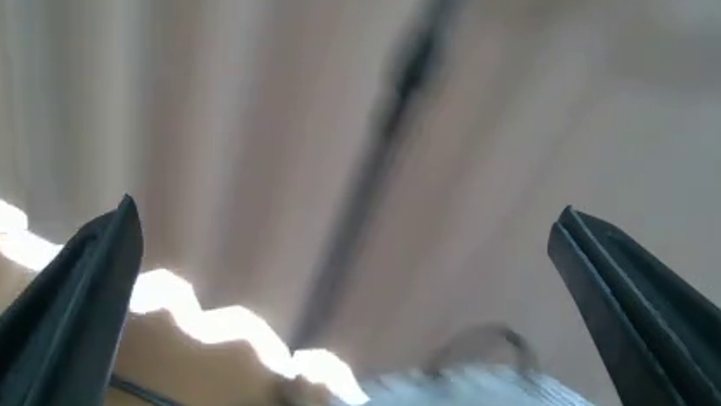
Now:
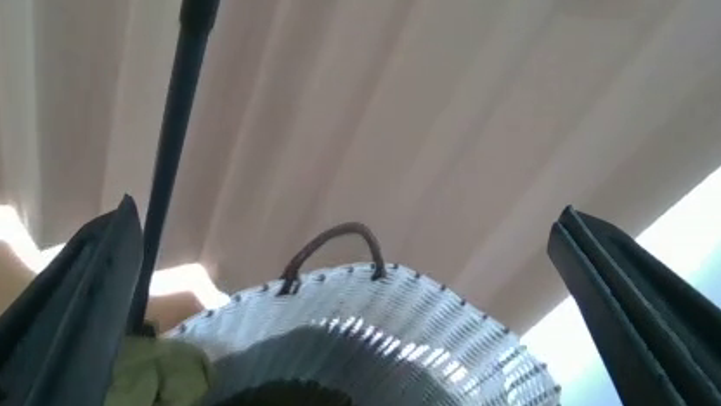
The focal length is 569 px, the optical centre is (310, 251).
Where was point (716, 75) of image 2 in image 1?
out of view
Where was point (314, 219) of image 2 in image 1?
[453, 311]
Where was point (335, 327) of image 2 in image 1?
out of view
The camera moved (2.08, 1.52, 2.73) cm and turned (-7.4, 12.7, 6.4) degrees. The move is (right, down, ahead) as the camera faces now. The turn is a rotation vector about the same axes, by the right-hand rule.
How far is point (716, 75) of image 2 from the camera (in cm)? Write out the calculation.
Match in image 1: out of view, so can't triangulate
Depth ≈ 71.5 cm
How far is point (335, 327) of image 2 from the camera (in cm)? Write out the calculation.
Match in image 1: out of view, so can't triangulate
Depth ≈ 76.3 cm
